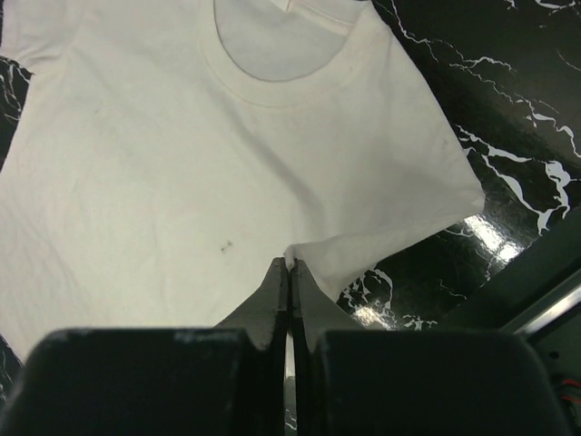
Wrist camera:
- I'm checking: the neckline seen at <273, 54> further than 50 centimetres from the camera? (yes/no)
- No
- The spot at pixel <148, 50> or the spot at pixel <393, 154>: which one is farther away from the camera? Answer in a sentence.
- The spot at pixel <148, 50>, it's more distant.
- Report the depth value at the spot at pixel <546, 95>. Give it in centimeters. Tell me briefly.
- Maybe 25.1 centimetres.
- So is the spot at pixel <415, 163> further from the camera than 21 centimetres, would you say? (yes/no)
- Yes
- What is the direct line distance between the spot at pixel <393, 154> and the neckline seen at <273, 54>? Give it in centimeters. Answer in a sentence.
- It comes to 14.2 centimetres.
